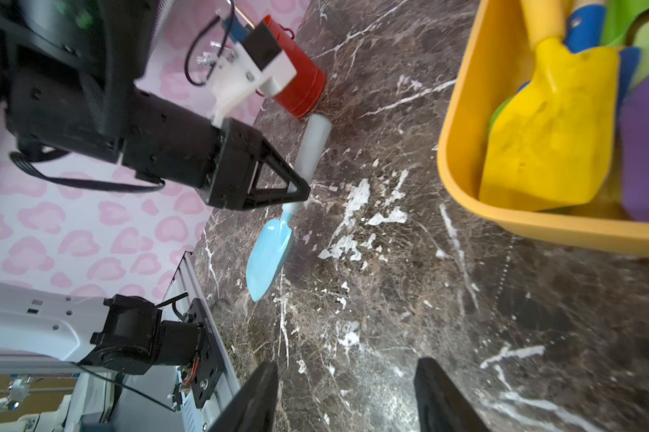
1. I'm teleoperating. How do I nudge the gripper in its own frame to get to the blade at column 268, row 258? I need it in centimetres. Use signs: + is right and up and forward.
[-8.9, -7.8, 19.7]
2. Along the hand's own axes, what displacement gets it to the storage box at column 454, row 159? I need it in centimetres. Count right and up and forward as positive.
[7.0, 5.3, 10.1]
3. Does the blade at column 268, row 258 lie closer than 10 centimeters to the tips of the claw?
No
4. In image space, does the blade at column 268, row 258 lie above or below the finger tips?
Above
